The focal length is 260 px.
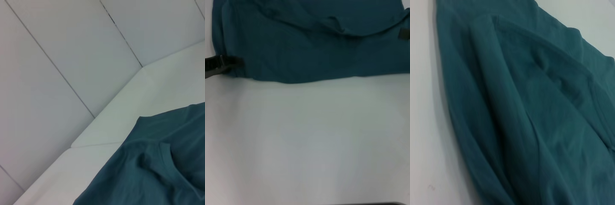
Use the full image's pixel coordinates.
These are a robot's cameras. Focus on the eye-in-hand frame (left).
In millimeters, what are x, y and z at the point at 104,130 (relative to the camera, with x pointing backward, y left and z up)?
(-913, -7, -100)

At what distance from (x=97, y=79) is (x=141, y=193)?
744mm

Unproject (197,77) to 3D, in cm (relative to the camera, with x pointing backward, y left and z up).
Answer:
(-77.7, -28.8, 7.7)

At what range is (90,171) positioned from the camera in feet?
2.373

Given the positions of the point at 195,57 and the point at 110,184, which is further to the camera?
the point at 195,57

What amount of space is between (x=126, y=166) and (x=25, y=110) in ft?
1.776

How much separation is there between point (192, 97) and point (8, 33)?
697 millimetres

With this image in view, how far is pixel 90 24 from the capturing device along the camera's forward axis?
116.8 cm

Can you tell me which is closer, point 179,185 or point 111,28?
point 179,185

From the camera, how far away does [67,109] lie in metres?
1.077

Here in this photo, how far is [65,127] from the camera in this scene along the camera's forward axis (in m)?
1.065

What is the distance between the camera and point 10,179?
0.943 m

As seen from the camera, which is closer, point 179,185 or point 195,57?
point 179,185

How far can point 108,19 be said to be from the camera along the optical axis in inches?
48.27

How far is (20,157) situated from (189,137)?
0.663 metres

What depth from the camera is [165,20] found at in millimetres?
1079

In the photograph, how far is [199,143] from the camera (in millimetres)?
487
